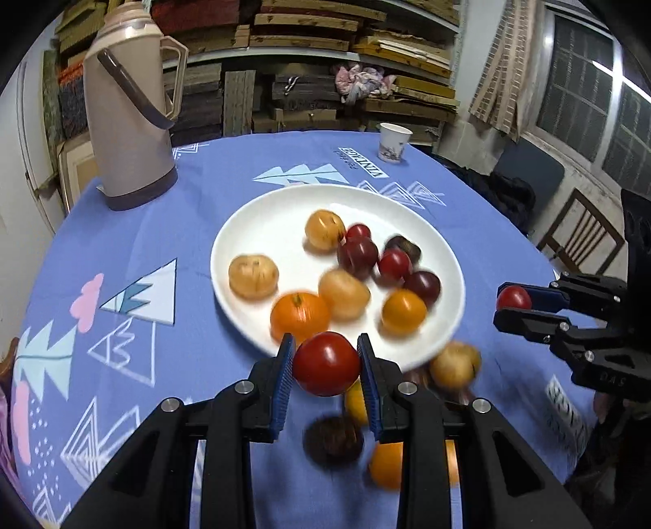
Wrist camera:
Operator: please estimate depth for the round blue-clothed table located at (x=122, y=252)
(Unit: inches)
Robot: 9.9 in
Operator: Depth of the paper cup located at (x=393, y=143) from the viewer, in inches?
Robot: 19.0 in
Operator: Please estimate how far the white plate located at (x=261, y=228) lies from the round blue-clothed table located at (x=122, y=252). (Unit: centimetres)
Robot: 20.1 cm
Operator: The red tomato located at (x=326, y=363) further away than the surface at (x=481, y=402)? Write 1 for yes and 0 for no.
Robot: 1
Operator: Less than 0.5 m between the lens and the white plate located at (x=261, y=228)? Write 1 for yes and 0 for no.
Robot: 1
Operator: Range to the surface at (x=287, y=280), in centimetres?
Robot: 24.5 cm
